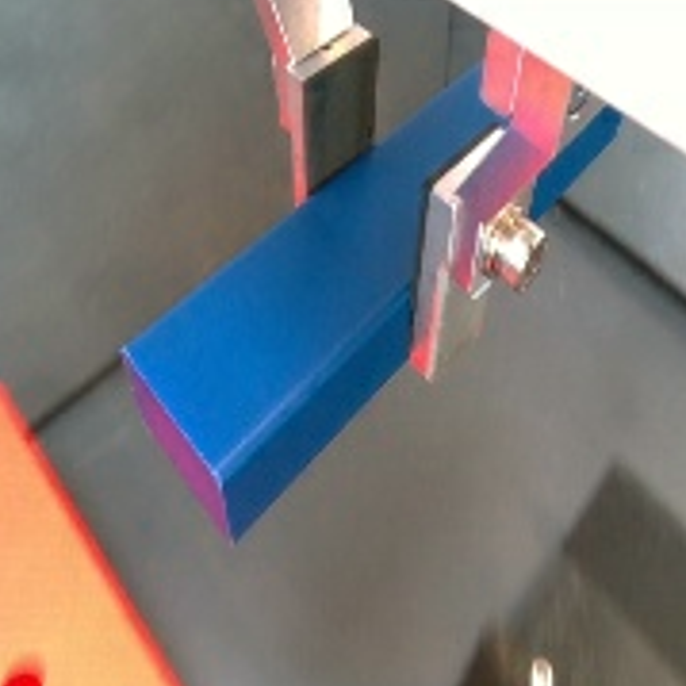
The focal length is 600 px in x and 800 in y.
Prompt: camera to point (132, 595) distance pls
(Unit: centimetres) Leave out the unit.
Response: 26.4

Prompt: Does the gap between the lens and point (611, 500) exceed 50 centimeters? (Y/N)
Response: N

Prompt: Depth-wise, point (457, 243) or point (231, 97): which comes first?
Response: point (457, 243)

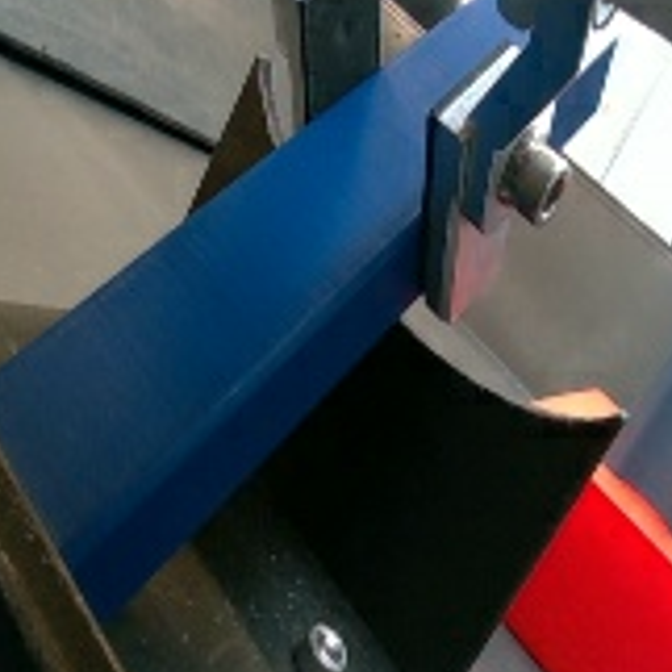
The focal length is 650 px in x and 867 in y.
Prompt: camera to point (444, 64) distance pls
(Unit: centimetres) Leave out the unit.
Response: 14.7

Prompt: Does the gap between the lens and point (352, 198) exceed 8 centimeters? (Y/N)
Response: Y

Prompt: Depth-wise, point (624, 118) or point (498, 98): which comes first?
Response: point (498, 98)

